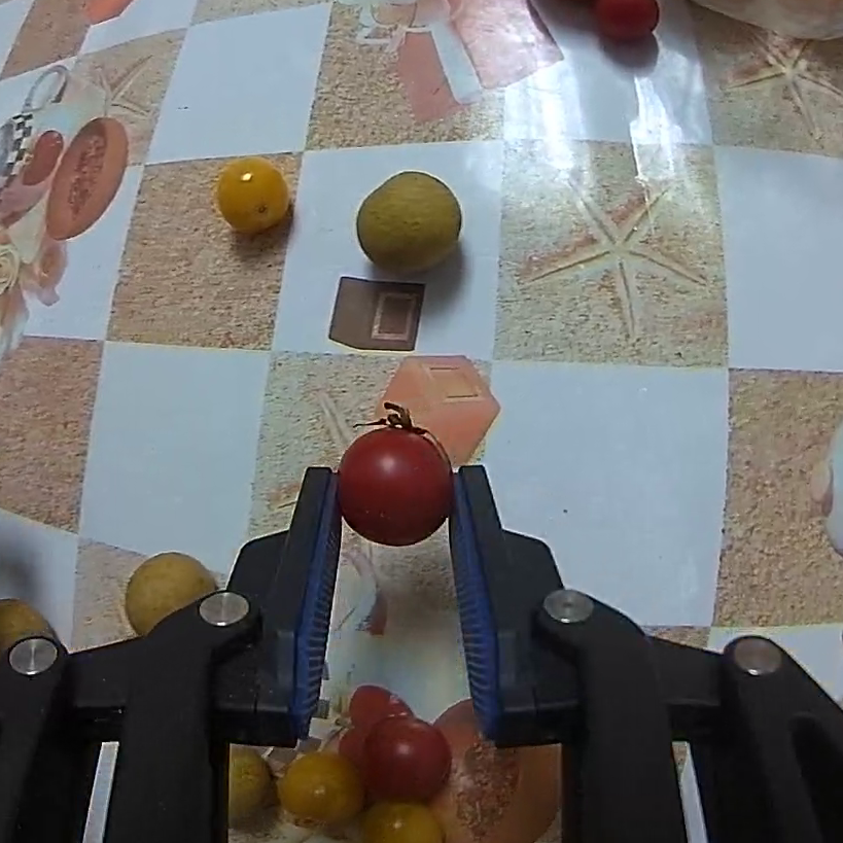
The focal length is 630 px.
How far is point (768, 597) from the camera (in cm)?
12.8
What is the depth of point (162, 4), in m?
0.240
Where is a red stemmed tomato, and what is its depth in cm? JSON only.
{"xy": [394, 487], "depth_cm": 11.1}
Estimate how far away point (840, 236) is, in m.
0.145
